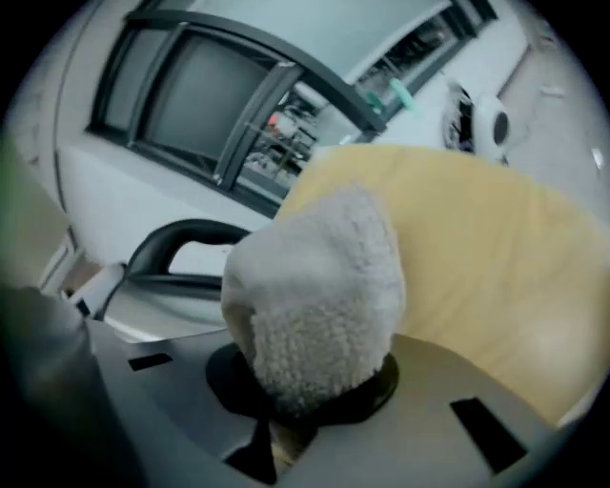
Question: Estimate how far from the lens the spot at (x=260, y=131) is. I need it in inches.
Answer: 27.3 in.

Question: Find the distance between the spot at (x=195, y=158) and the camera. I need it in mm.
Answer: 863 mm.

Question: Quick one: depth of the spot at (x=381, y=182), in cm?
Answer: 15.8 cm.

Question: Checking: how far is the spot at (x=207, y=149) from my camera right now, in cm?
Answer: 85.7 cm.

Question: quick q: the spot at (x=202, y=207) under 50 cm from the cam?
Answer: No.

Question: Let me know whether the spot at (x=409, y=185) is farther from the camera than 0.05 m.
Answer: Yes.

